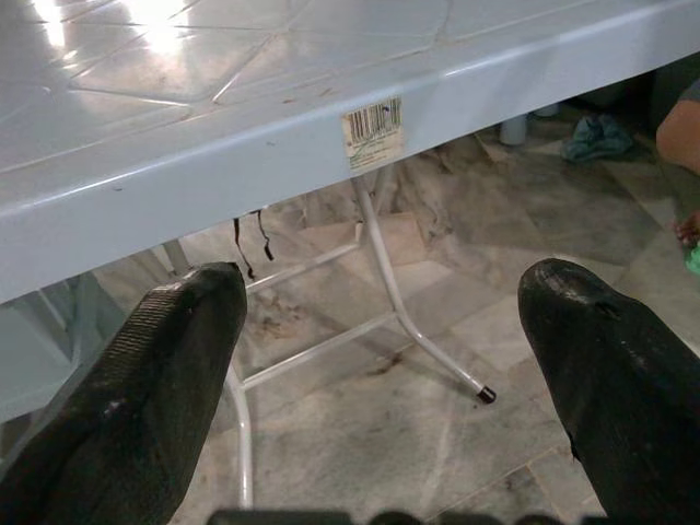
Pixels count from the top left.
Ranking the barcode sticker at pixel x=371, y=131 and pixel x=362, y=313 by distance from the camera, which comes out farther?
pixel x=362, y=313
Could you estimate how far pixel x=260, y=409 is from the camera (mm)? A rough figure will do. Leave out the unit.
944
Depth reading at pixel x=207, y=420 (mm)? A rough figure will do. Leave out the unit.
84
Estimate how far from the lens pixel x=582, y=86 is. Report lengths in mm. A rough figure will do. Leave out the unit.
264
